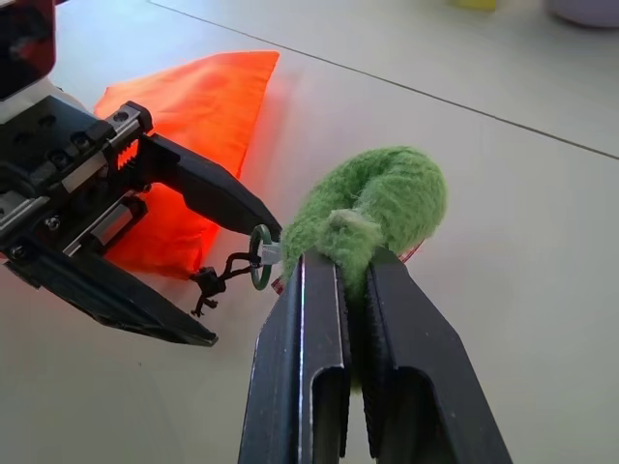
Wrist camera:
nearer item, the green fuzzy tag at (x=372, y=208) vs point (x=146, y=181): The green fuzzy tag at (x=372, y=208)
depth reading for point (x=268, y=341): 7 centimetres
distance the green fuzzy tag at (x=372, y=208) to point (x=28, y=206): 11 centimetres
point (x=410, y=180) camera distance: 10 centimetres
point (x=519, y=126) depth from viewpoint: 24 centimetres
